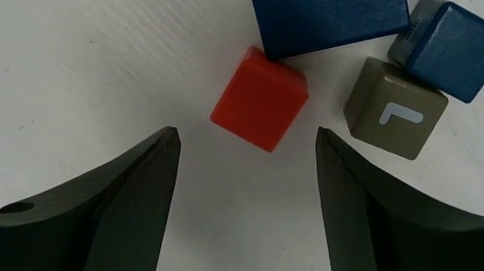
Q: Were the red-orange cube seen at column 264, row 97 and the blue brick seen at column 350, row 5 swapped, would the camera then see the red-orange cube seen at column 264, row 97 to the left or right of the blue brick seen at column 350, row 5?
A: Right
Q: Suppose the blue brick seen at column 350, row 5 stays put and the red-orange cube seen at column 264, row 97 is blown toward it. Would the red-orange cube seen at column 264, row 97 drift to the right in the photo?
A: Yes
